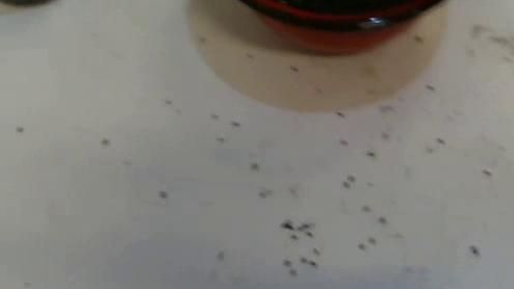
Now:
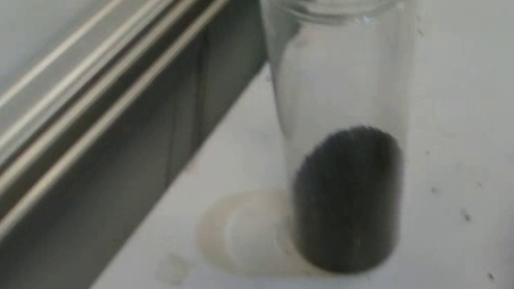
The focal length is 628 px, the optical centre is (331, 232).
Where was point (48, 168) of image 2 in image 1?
out of view
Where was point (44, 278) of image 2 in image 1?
out of view
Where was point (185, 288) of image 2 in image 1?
out of view
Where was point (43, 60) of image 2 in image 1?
out of view
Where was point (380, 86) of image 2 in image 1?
out of view
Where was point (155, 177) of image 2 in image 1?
out of view
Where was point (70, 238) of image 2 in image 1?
out of view
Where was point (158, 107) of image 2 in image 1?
out of view
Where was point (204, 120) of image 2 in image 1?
out of view
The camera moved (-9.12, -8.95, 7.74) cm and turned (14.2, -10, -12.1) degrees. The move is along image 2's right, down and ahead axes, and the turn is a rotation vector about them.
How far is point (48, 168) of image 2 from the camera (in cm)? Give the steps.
Same point in image 1: out of view, so can't triangulate
Estimated depth: about 47.9 cm
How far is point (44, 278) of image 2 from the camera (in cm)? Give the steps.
Same point in image 1: out of view, so can't triangulate
Estimated depth: about 63.1 cm
